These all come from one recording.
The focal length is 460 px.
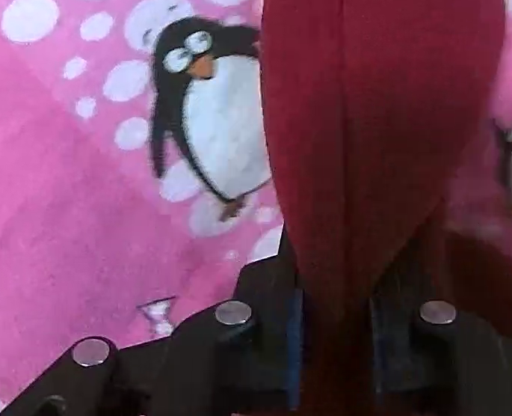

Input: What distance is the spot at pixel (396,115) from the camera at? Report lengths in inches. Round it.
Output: 4 inches
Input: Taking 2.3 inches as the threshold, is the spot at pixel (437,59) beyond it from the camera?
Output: Yes
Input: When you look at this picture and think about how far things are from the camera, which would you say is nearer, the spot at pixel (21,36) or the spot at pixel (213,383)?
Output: The spot at pixel (213,383)
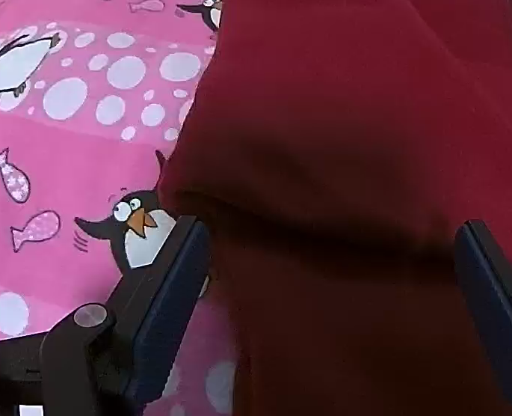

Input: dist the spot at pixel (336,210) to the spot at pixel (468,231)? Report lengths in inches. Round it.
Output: 2 inches
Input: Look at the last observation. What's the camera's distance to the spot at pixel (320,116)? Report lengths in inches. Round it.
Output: 6 inches
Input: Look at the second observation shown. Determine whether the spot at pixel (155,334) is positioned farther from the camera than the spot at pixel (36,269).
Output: No
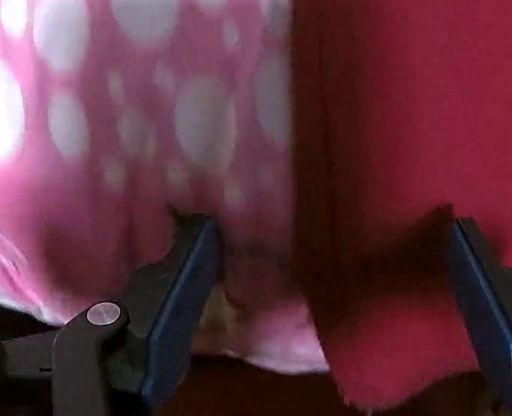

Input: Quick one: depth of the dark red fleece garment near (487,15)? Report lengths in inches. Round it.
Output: 5 inches
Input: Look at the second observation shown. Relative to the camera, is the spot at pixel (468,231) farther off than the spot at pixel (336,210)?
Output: No
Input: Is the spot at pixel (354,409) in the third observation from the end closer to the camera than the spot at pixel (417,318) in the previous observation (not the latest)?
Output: Yes
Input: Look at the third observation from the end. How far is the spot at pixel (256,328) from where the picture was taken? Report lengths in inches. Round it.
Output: 3 inches
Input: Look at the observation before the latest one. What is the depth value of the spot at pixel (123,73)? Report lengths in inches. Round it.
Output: 8 inches
